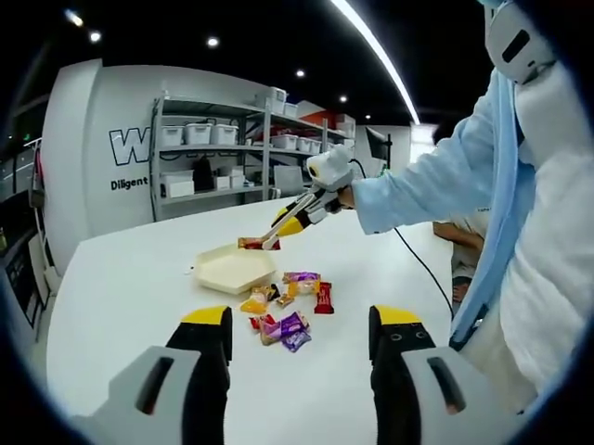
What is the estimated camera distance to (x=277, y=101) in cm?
261.2

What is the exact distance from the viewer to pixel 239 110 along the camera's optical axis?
2350 mm

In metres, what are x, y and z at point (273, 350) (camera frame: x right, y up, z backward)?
(-0.042, -0.197, -0.252)

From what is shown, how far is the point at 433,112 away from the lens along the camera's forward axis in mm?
3708

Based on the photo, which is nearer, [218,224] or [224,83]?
[218,224]

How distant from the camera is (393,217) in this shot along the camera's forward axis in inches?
14.16

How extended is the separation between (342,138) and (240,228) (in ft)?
14.515

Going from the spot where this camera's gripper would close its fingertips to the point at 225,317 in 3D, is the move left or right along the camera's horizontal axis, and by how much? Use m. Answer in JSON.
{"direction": "left", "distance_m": 0.039}

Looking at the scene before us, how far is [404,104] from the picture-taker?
3.868 m

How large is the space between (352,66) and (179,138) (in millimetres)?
3080

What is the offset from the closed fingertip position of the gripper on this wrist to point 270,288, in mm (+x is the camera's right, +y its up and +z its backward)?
(-61, -90, -272)

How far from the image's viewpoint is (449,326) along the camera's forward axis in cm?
26.3

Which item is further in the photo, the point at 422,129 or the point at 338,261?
the point at 422,129

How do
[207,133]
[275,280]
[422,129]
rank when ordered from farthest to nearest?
1. [422,129]
2. [207,133]
3. [275,280]

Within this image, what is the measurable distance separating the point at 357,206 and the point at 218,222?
0.714m

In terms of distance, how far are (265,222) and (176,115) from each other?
2.285 meters

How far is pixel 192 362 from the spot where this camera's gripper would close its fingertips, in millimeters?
84

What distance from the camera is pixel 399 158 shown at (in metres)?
4.909

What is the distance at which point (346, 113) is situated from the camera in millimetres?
4772

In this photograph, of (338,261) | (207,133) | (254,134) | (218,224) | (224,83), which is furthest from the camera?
(254,134)

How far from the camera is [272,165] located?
3383 millimetres

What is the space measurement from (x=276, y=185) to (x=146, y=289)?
96.70 inches

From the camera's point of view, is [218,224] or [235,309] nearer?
[235,309]

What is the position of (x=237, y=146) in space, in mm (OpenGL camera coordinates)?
(-779, 934, -2204)

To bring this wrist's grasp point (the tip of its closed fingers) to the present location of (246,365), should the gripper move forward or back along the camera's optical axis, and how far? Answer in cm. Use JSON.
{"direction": "forward", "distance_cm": 9.4}

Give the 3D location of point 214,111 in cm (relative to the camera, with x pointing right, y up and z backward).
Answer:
(-116.7, 150.3, -219.1)

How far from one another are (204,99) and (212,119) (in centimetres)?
68.2
